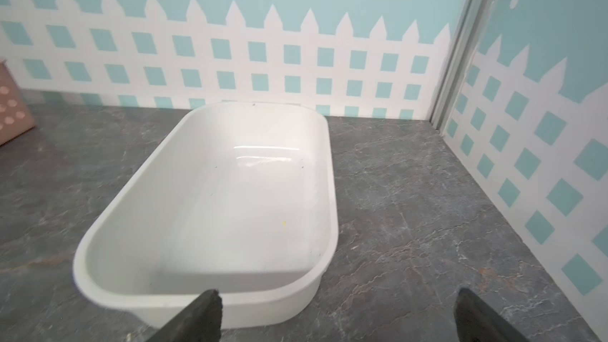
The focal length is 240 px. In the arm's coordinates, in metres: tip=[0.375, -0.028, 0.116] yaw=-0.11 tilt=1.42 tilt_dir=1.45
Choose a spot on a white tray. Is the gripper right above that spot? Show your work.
White tray: pixel (220, 216)
Spot straight below the gripper: below the image
Error right in the image ~ -0.112 m
Error up in the image ~ 0.130 m
Image right, in the arm's axes = (cos(yaw), sin(yaw)) = (cos(-0.11), sin(-0.11)) = (0.994, -0.110)
Image up, in the arm's axes = (-sin(yaw), cos(yaw)) = (0.110, 0.994)
Move = error right * image right + error up * image up = -0.112 * (0.994, -0.110) + 0.130 * (0.110, 0.994) = (-0.097, 0.142) m
Target = tip + move = (0.375, -0.028) + (-0.097, 0.142) = (0.278, 0.114) m
Distance to move = sqrt((-0.097)**2 + 0.142**2) = 0.172 m
Lined up (within 0.02 m)? 0.172 >= 0.02, so no
